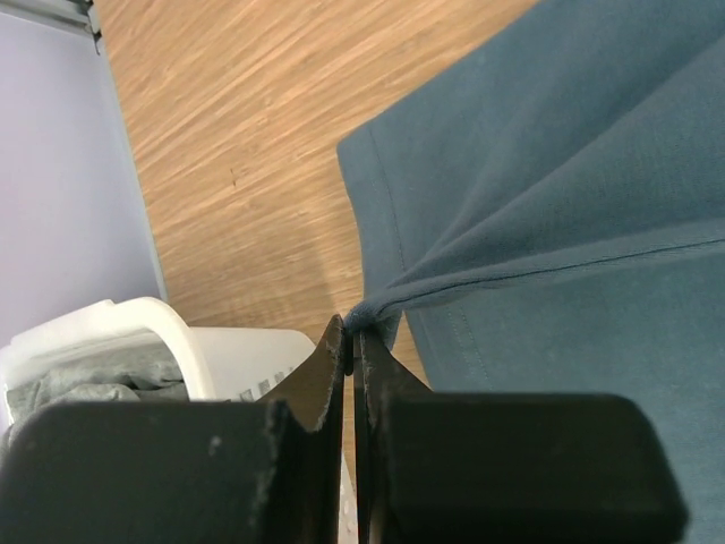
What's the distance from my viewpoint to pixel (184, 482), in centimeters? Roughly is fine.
About 3 centimeters from the camera.
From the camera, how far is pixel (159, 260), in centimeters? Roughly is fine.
About 35 centimeters.
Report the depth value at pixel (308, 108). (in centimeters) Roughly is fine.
It's roughly 25 centimeters from the lens.
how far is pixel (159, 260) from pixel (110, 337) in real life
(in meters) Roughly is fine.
About 0.15 meters, straight-line.
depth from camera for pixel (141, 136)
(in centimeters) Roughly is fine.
It's roughly 34 centimeters from the lens.
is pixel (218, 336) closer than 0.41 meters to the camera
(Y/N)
Y
